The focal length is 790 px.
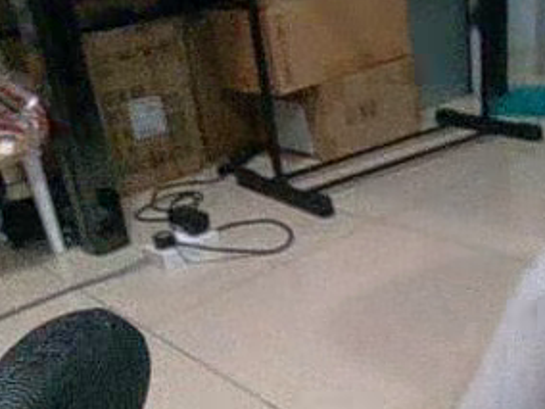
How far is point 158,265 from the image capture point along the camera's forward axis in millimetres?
1540

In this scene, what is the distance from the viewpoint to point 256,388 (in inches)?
42.50

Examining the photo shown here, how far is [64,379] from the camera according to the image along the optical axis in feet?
0.26

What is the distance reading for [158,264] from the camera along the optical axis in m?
1.54

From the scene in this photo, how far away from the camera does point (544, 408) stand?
54.4cm

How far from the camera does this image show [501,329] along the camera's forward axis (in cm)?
63.7
